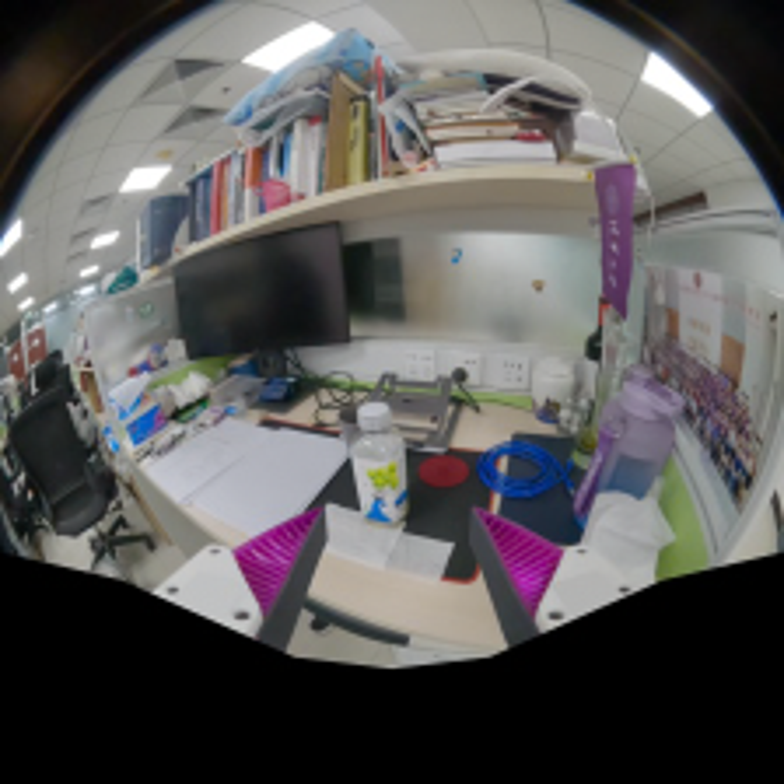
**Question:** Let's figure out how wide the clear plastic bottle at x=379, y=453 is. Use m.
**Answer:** 0.058

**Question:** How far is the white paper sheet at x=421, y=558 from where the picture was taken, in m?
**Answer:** 0.351

